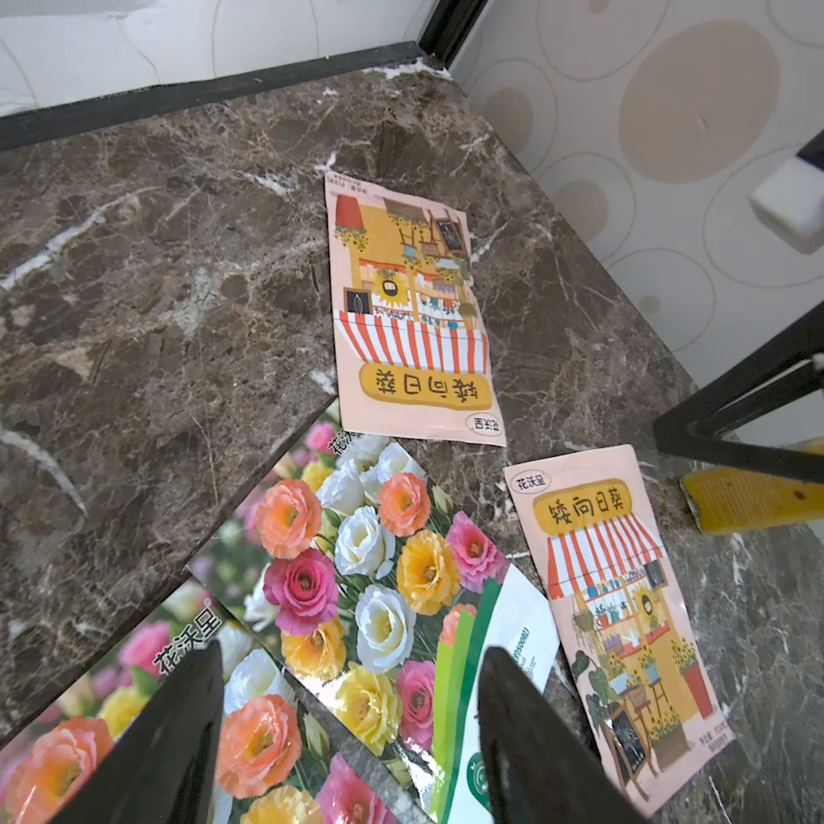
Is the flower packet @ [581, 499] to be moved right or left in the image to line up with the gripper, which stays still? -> Left.
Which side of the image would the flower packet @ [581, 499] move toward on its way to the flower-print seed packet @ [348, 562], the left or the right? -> Left.
